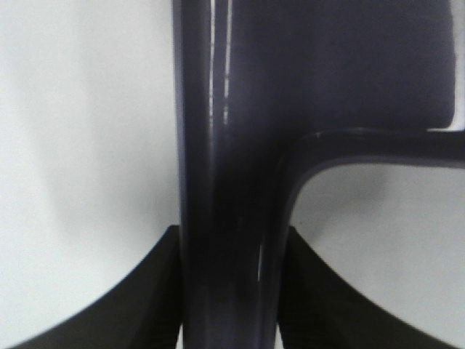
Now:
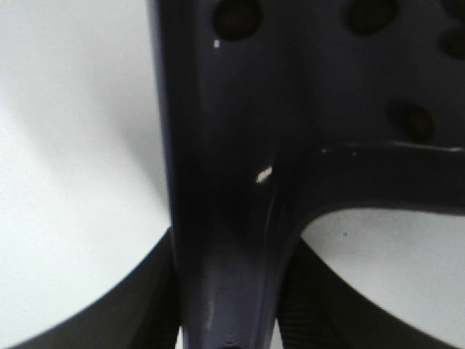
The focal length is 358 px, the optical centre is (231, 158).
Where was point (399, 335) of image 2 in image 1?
on the gripper
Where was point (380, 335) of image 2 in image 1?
on the gripper
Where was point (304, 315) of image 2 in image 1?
on the gripper
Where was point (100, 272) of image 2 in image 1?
[87, 291]
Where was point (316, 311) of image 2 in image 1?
on the gripper
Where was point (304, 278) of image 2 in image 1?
on the gripper
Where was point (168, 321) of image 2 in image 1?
on the gripper
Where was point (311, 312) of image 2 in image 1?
on the gripper
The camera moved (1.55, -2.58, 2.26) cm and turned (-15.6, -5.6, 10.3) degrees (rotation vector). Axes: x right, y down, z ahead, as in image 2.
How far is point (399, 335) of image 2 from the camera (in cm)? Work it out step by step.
Same point in image 1: it moves with the camera, so can't triangulate
Depth by eye ≈ 6.3 cm
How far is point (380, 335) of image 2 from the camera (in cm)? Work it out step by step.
Same point in image 1: it moves with the camera, so can't triangulate
Depth by eye ≈ 6.3 cm
